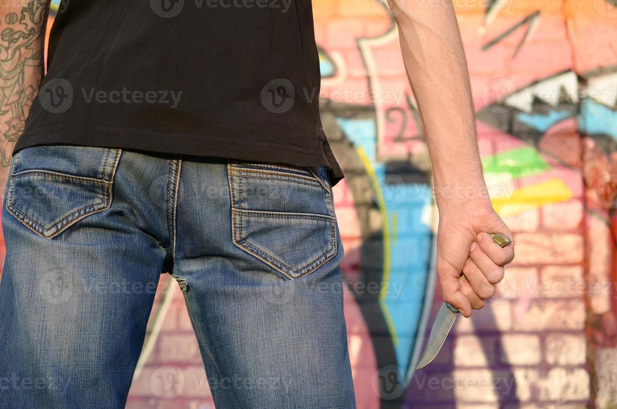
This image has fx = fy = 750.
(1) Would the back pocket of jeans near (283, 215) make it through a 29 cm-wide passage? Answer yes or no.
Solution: Yes
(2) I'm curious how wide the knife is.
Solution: 2.5 cm
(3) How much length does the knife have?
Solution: 21.1 cm
